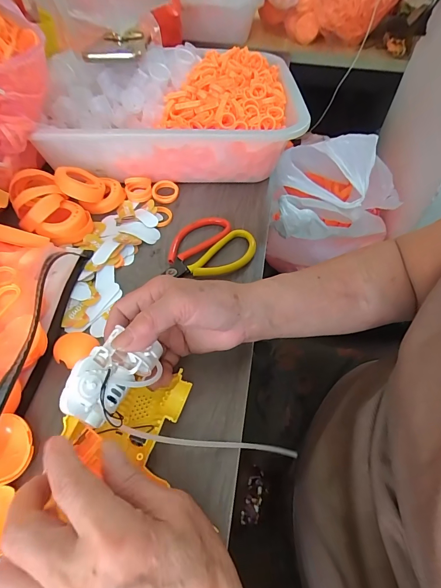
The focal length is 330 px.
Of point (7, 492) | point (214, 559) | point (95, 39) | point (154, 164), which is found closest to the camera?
point (214, 559)

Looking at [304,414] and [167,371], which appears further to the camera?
[304,414]

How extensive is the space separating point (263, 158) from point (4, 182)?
0.315m

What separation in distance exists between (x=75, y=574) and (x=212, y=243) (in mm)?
308

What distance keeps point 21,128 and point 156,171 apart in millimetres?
157

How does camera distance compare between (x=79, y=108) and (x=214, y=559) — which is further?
(x=79, y=108)

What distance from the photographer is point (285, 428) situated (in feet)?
1.304

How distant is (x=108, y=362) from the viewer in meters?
0.226

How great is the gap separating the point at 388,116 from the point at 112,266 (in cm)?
86.5

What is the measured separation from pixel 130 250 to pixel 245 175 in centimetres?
19.4

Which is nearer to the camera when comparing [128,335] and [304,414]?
[128,335]

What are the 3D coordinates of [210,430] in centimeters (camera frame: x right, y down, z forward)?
(-0.8, 11.1, 26.5)

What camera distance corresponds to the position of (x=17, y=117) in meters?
0.351

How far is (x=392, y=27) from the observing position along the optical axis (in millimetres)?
834

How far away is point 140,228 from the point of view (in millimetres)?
397

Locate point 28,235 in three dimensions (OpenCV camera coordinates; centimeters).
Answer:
(-20.2, -6.1, 34.5)

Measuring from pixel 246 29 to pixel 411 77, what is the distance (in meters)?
0.442

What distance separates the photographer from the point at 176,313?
9.10 inches

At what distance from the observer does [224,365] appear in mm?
292

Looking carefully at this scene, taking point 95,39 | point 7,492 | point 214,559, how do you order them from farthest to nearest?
point 95,39 > point 7,492 > point 214,559

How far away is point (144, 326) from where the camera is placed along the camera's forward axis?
223 mm

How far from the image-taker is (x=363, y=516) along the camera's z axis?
0.237m

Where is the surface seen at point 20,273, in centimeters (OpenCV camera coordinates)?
(-19.5, -2.0, 32.0)
